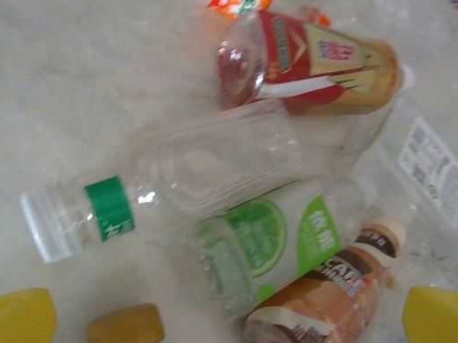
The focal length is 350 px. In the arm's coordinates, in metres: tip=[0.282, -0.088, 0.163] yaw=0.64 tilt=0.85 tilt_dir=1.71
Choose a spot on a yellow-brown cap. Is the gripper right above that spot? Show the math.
Yellow-brown cap: pixel (125, 334)
Spot straight below the gripper: (115, 286)
Error right in the picture ≈ -0.002 m
Error up in the picture ≈ -0.022 m
Picture right, in the arm's axes = (cos(yaw), sin(yaw)) = (cos(0.64), sin(0.64)) = (0.802, 0.597)
Picture up, in the arm's axes = (-sin(yaw), cos(yaw)) = (-0.597, 0.802)
Move = error right × picture right + error up × picture up = -0.002 × (0.802, 0.597) + (-0.022) × (-0.597, 0.802) = (0.012, -0.019) m
Target = tip + move = (0.282, -0.088) + (0.012, -0.019) = (0.294, -0.107) m
Length of the move = √(0.012² + (-0.019)²) = 0.022 m
Lined up (within 0.02 m)? 0.022 ≥ 0.02, so no
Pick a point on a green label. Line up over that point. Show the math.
Green label: pixel (257, 245)
Spot straight below the gripper: (115, 286)
Error right in the picture ≈ 0.067 m
Error up in the picture ≈ 0.023 m
Picture right, in the arm's axes = (cos(yaw), sin(yaw)) = (cos(0.64), sin(0.64)) = (0.802, 0.597)
Picture up, in the arm's axes = (-sin(yaw), cos(yaw)) = (-0.597, 0.802)
Move = error right × picture right + error up × picture up = 0.067 × (0.802, 0.597) + 0.023 × (-0.597, 0.802) = (0.040, 0.058) m
Target = tip + move = (0.282, -0.088) + (0.040, 0.058) = (0.322, -0.030) m
Length of the move = √(0.040² + 0.058²) = 0.070 m
Lined up already (within 0.02 m)? 0.070 ≥ 0.02, so no
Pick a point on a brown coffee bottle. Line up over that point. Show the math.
Brown coffee bottle: pixel (328, 307)
Spot straight below the gripper: (115, 286)
Error right in the picture ≈ 0.117 m
Error up in the picture ≈ -0.014 m
Picture right, in the arm's axes = (cos(yaw), sin(yaw)) = (cos(0.64), sin(0.64)) = (0.802, 0.597)
Picture up, in the arm's axes = (-sin(yaw), cos(yaw)) = (-0.597, 0.802)
Move = error right × picture right + error up × picture up = 0.117 × (0.802, 0.597) + (-0.014) × (-0.597, 0.802) = (0.102, 0.059) m
Target = tip + move = (0.282, -0.088) + (0.102, 0.059) = (0.384, -0.029) m
Length of the move = √(0.102² + 0.059²) = 0.118 m
Lined up already (within 0.02 m)? 0.118 ≥ 0.02, so no
